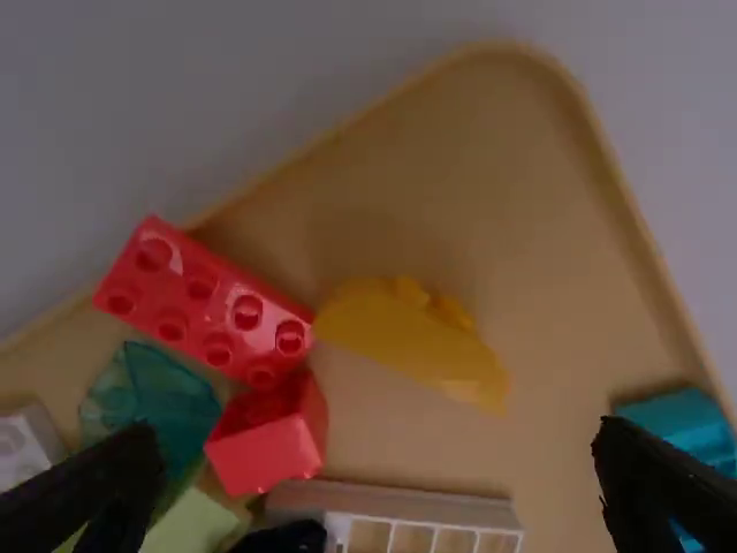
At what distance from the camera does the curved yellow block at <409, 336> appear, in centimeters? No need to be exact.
about 13 centimeters

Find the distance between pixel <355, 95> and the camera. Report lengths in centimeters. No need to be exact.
about 15 centimeters

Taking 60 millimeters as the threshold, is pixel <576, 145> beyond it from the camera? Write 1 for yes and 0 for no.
1

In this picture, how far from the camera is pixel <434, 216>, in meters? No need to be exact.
about 0.16 meters

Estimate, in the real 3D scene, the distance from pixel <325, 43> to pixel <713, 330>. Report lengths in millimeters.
about 178 millimeters

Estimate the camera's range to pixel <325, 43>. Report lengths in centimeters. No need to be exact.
about 15 centimeters

